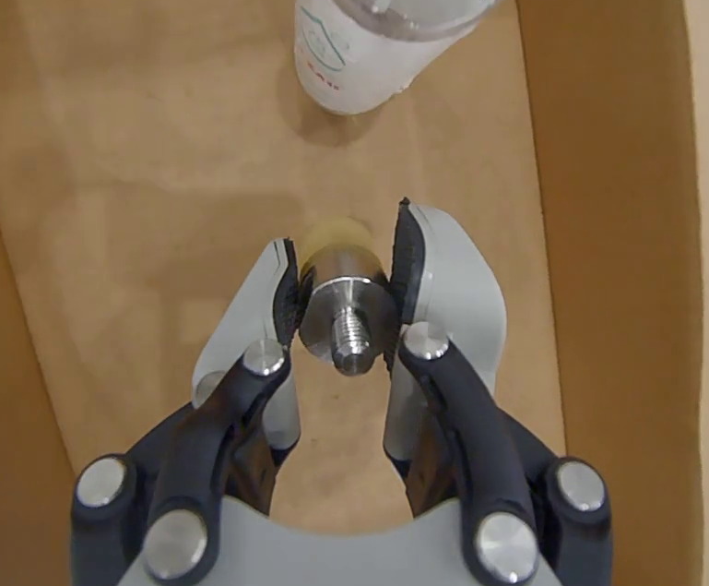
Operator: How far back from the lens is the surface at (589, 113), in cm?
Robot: 13.9 centimeters
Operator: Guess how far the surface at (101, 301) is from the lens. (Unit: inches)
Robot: 6.4 inches
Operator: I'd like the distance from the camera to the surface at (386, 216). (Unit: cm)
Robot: 17.0 centimeters
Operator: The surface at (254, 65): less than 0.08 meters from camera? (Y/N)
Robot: N
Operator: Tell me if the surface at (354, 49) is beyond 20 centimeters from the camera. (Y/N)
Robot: N
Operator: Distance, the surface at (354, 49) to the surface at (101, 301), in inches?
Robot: 5.2 inches
